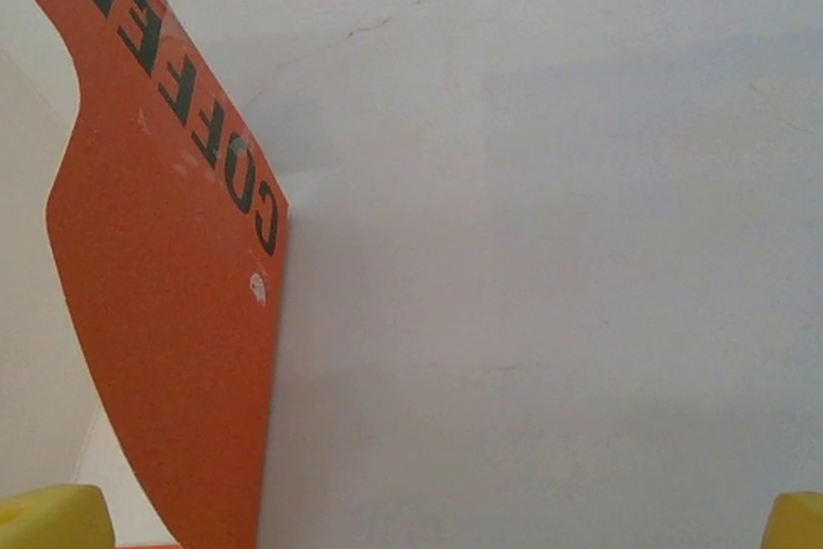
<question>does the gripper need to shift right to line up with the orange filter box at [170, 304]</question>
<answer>No</answer>
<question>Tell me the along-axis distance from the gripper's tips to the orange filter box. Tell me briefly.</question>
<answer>5.3 centimetres along the approach axis.</answer>
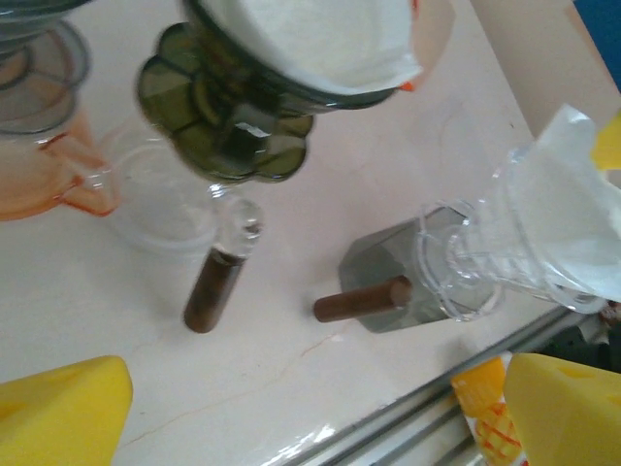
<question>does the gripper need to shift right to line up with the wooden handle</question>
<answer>Yes</answer>
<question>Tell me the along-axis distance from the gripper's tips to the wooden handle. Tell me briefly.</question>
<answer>14.4 centimetres along the approach axis.</answer>
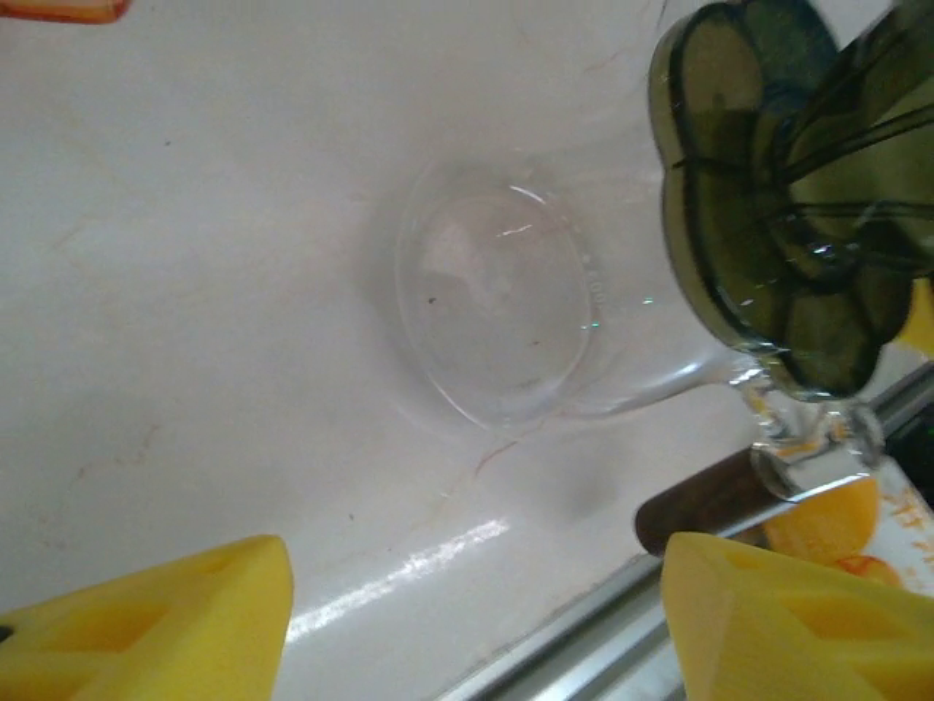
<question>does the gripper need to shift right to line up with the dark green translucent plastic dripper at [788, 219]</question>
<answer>Yes</answer>
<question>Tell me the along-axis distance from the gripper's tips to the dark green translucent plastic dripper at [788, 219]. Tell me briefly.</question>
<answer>4.9 centimetres along the approach axis.</answer>
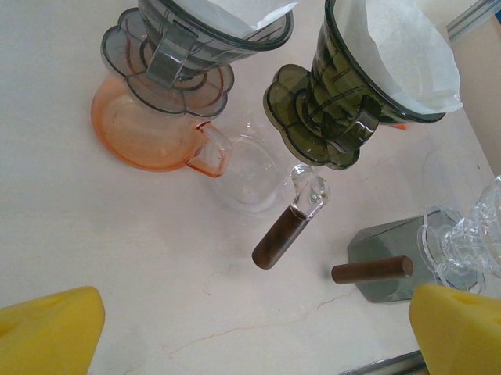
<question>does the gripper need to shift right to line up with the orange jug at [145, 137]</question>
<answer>No</answer>
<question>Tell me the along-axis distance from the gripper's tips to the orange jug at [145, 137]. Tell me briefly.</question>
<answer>20.7 centimetres along the approach axis.</answer>
